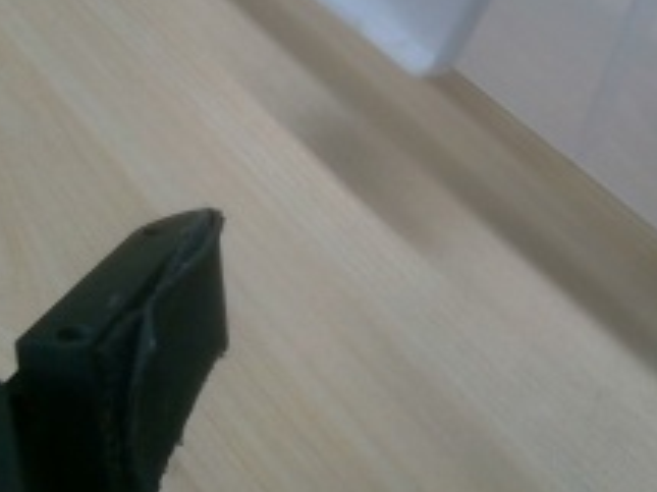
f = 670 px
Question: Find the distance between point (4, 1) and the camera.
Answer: 25.2 cm

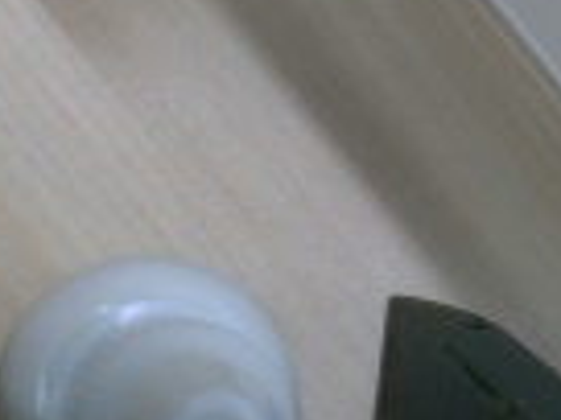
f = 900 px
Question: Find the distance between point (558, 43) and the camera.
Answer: 15.9 cm

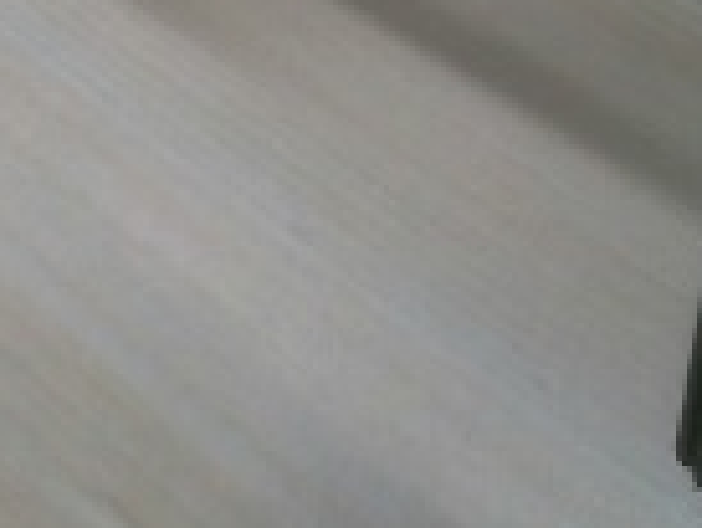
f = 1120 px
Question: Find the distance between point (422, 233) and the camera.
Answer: 16.6 cm

